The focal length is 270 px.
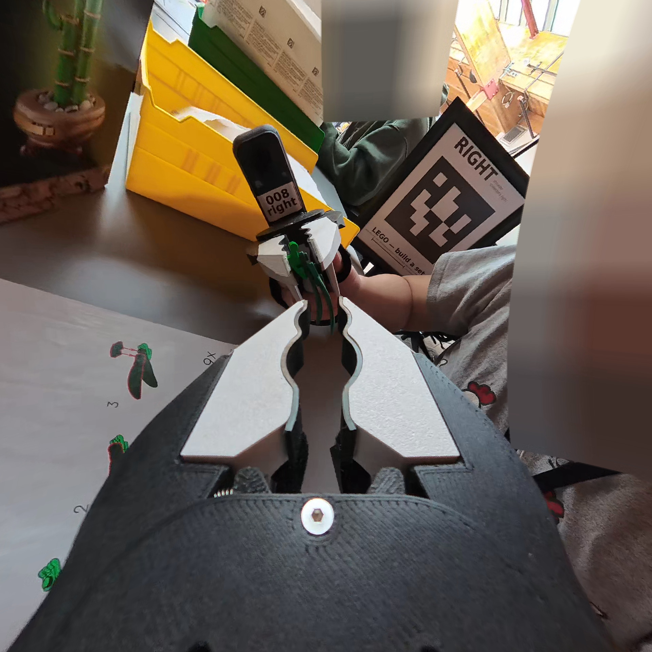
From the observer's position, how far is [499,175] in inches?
19.60

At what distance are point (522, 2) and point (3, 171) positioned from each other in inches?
292.17

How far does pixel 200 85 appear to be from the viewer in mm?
370

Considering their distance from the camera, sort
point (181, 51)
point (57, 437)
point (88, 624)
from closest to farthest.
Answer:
point (88, 624)
point (57, 437)
point (181, 51)

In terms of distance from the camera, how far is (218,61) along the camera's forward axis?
0.49 m

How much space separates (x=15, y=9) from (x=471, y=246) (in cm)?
64.0

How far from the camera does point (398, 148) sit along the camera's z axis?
0.79m

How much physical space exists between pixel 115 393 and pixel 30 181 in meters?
0.16

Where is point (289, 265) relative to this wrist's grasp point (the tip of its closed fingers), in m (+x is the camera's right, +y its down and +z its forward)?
(-0.022, -0.023, 0.018)

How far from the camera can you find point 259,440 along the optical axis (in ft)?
0.22

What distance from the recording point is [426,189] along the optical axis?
540mm

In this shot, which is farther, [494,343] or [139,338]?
[494,343]

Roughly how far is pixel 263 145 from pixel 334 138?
67.9 centimetres

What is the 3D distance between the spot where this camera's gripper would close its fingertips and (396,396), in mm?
84

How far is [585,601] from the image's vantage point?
0.04 meters

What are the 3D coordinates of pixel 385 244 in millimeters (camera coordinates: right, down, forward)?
(135, -186, 624)

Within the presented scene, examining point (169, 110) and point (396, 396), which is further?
point (169, 110)

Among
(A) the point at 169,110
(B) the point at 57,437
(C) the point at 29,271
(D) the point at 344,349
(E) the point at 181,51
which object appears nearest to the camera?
(D) the point at 344,349

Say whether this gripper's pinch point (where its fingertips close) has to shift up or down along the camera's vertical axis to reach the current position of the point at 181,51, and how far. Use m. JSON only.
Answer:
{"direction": "up", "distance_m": 0.327}

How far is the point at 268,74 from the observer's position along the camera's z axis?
521 millimetres

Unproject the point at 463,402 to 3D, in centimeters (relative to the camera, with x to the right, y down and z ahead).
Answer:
(3.9, 2.2, 7.7)

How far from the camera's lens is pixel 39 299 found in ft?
0.57

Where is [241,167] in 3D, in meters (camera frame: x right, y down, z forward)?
(-0.078, -0.147, 0.254)

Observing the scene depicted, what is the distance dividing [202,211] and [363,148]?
2.187ft

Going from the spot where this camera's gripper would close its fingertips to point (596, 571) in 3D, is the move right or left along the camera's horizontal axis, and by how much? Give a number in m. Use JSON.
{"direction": "right", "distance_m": 0.227}

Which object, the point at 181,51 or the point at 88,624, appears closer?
the point at 88,624

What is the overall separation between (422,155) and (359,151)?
1.210 ft
